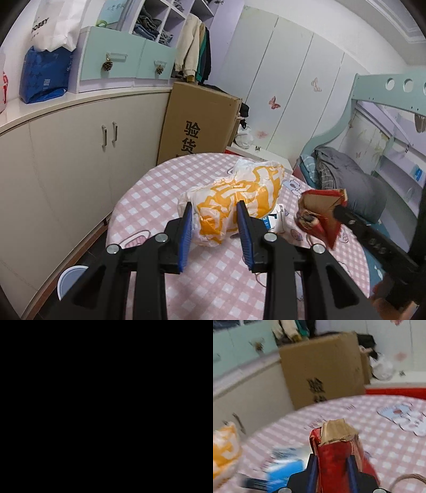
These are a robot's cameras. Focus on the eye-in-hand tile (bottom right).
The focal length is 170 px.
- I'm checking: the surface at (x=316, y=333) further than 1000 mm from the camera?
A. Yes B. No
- A
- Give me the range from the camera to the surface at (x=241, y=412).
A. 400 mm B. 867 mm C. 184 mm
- B
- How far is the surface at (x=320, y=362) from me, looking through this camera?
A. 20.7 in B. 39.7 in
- B
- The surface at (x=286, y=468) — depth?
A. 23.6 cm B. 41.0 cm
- A
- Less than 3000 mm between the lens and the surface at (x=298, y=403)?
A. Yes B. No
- A
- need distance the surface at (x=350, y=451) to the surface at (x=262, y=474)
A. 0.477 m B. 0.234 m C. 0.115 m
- B
